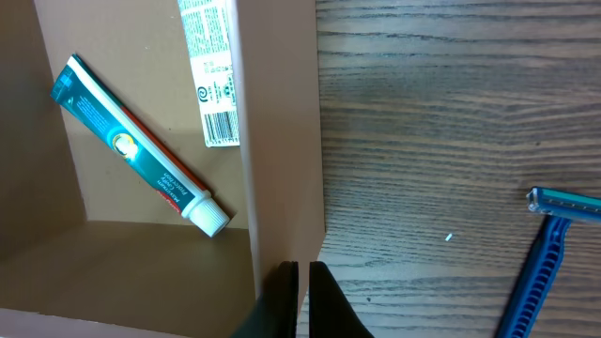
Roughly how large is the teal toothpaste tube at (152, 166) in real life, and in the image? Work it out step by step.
Actual span ≈ 14.1 cm
Edge pixels: (61, 73), (217, 232)
Apparent span = √((217 - 61)² + (232 - 73)²) = 223 px
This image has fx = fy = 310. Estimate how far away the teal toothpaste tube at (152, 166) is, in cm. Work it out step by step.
Distance from the camera = focal length × actual span / apparent span = 310 × 14.1 / 223 = 19.6 cm
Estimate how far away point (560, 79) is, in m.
0.140
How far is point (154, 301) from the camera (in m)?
0.134
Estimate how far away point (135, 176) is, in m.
0.207
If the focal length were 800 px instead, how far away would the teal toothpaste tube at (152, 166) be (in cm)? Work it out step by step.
Distance from the camera = focal length × actual span / apparent span = 800 × 14.1 / 223 = 50.6 cm
